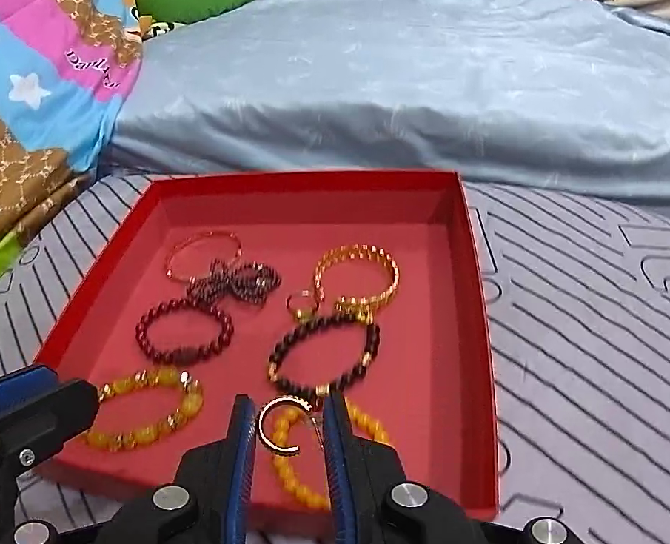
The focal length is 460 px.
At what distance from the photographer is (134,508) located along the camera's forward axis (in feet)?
0.226

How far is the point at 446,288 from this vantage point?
300mm

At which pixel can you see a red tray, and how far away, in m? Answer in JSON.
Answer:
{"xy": [481, 333], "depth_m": 0.216}

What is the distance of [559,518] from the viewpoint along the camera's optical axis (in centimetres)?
18.1

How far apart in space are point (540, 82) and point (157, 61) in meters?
0.588

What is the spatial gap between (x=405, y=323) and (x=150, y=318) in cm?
17.1

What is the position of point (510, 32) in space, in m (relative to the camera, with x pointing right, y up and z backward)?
(0.315, 0.420, -0.686)

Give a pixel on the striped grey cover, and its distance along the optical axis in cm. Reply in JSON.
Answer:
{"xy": [622, 392], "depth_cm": 22.5}

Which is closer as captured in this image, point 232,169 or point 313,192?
point 313,192

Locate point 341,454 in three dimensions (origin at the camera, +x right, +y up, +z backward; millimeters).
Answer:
(2, -38, -91)

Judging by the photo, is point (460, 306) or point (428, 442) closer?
point (428, 442)

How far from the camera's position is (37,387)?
13.4 cm

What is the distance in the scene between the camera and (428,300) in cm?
29.3

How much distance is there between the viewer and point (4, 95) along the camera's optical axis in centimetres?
42.6

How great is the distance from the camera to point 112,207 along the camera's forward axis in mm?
421

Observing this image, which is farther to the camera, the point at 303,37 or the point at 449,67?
the point at 303,37

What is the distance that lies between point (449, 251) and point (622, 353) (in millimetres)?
143

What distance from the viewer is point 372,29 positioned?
0.689 meters

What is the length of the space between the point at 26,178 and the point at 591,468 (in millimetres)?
556
